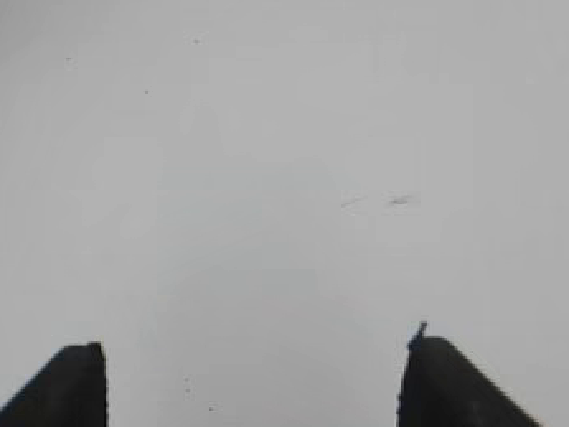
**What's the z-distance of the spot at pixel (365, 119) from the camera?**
approximately 414 millimeters

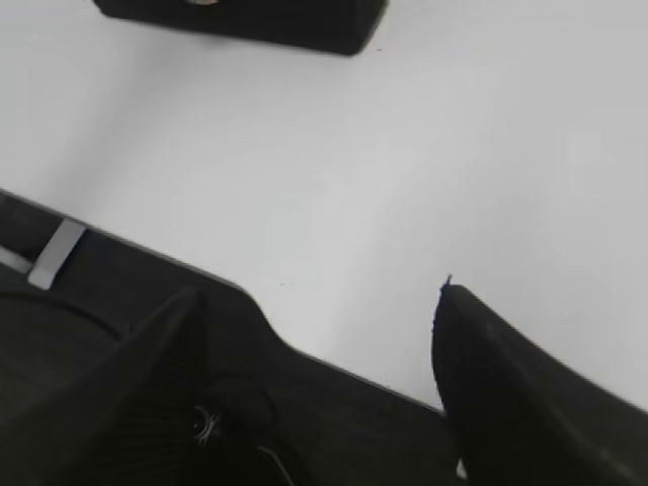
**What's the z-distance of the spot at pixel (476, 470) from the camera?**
approximately 97 millimeters

